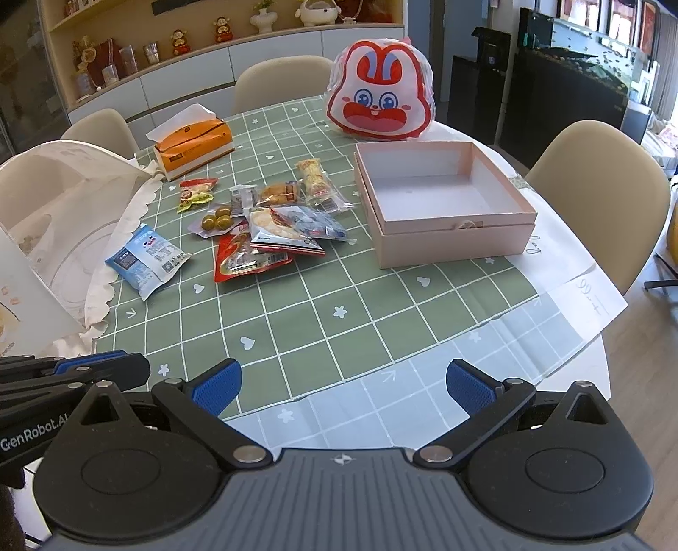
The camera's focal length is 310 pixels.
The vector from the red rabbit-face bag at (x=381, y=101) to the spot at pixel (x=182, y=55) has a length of 116 cm.
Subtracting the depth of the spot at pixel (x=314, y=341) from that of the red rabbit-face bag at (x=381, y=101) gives 21 cm.
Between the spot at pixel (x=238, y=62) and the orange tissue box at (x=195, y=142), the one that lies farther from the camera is the spot at pixel (x=238, y=62).
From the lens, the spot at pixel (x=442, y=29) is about 227 cm away.
